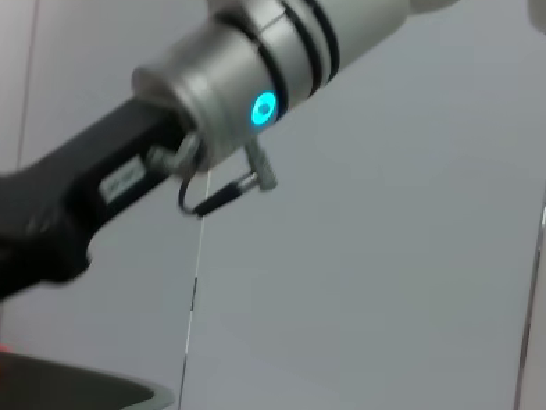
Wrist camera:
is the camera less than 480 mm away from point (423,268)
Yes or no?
no
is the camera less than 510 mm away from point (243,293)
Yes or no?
no
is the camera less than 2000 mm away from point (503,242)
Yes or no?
yes
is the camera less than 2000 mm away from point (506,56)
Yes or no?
yes
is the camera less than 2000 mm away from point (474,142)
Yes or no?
yes
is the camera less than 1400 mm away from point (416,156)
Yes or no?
yes
